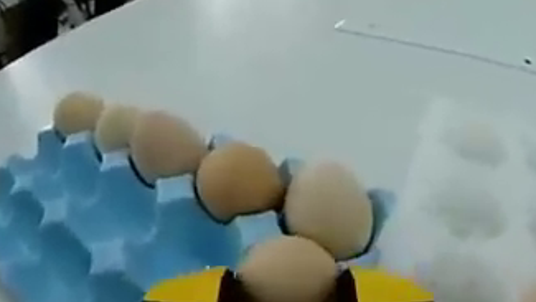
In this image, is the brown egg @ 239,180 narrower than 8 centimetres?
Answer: yes
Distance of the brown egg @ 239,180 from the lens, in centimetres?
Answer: 15.6 centimetres, roughly.
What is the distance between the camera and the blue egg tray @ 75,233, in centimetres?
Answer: Roughly 14.3 centimetres.
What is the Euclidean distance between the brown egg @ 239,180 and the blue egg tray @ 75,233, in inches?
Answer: approx 3.6 inches
